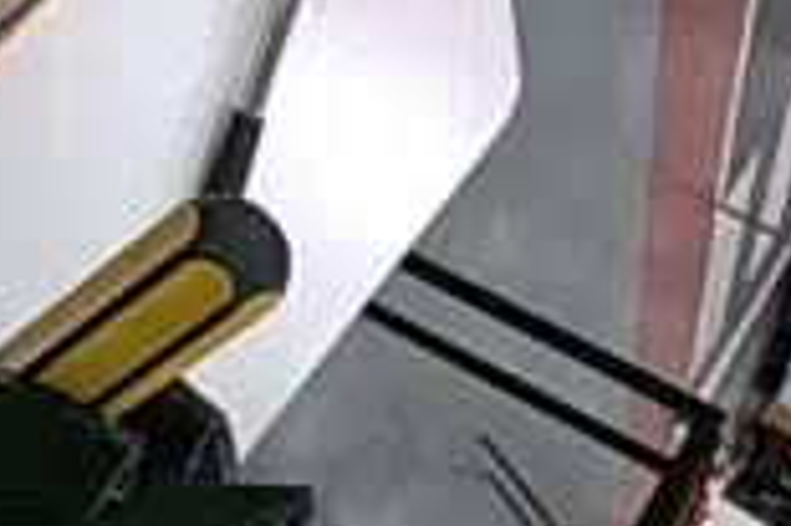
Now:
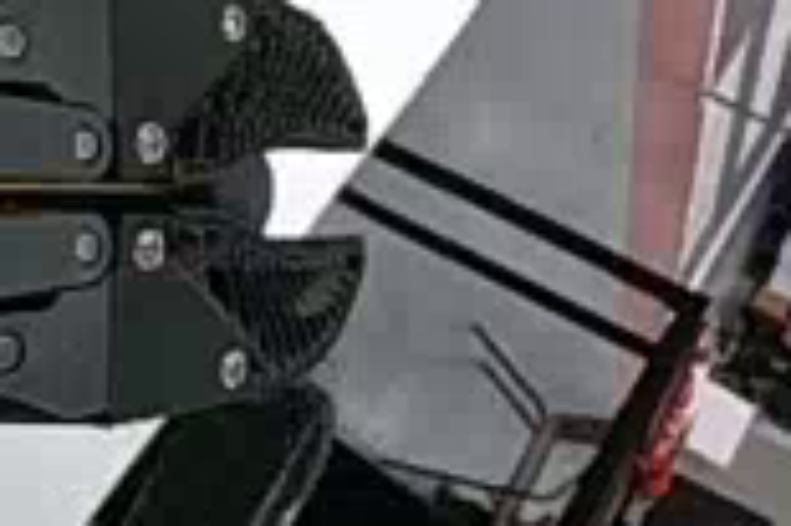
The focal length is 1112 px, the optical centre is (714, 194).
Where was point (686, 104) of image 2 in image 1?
[697, 217]
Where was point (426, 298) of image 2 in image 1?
[436, 409]
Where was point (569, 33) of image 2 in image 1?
[583, 145]
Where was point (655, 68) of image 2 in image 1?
[667, 185]
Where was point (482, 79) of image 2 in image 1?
[497, 189]
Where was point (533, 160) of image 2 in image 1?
[545, 271]
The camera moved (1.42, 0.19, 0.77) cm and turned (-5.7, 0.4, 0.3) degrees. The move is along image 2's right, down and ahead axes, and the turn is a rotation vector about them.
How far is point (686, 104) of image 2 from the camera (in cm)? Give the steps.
Match in image 1: (697, 217)
Lens distortion: small
With the camera's turn undone = (697, 217) rotated by (5.7, -0.4, -0.3) degrees = (689, 106)
Shift in x = 689 - 686 = 3 px, too small to triangulate
Depth ~ 575.6 cm
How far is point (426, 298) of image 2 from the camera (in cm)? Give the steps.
Match in image 1: (436, 409)
Lens distortion: small
With the camera's turn undone = (436, 409) rotated by (5.7, -0.4, -0.3) degrees = (433, 298)
Shift in x = 433 - 426 = 7 px, too small to triangulate
Depth ~ 345.5 cm
